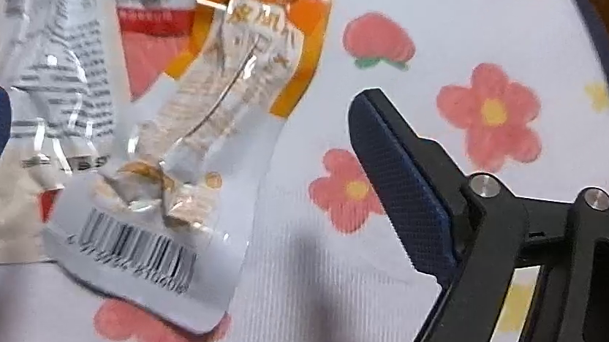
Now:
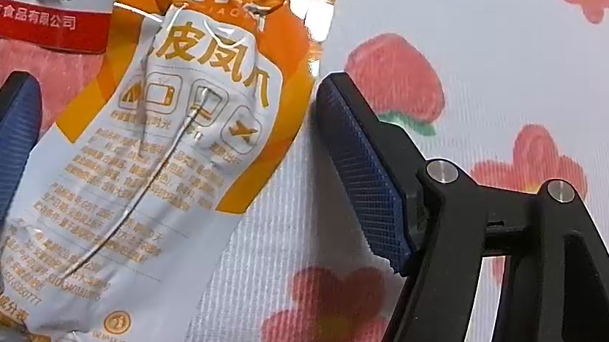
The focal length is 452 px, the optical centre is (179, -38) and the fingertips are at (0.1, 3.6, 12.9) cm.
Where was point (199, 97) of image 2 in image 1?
[254, 39]
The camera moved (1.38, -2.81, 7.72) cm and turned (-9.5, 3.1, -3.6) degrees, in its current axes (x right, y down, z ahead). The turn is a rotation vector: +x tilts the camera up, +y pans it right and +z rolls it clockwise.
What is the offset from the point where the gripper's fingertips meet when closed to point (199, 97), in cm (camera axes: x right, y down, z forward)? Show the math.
Match in image 1: (254, 39)
Lens distortion: small
Without the rotation = (254, 39) rotated by (9.5, -3.1, 3.6) degrees = (226, -33)
Parallax in y = -33 − 97 = -130 px
Pixels from centre = -33 − (-38) = 5 px
Depth = (focal length × move down − pixels from centre × move ahead) / parallax = (452 × (-2.81) − 5 × 7.72) / (-130) = (-1270.12 − 38.6) / (-130) = -1308.72 / (-130) = 10.1 cm
Right of the camera = (x − centre x) × depth / focal length = (199 − 179) × 10.1 / 452 = 0.4 cm
Down from the camera = (y − centre y) × depth / focal length = (97 − (-38)) × 10.1 / 452 = 3.0 cm
From the fingertips = (right, down, depth) − fingertips = (0.4, 3.0, 10.1) − (0.1, 3.6, 12.9) = (0.3, -0.6, -2.8) cm
Would the fingertips close on that exact spot? maybe
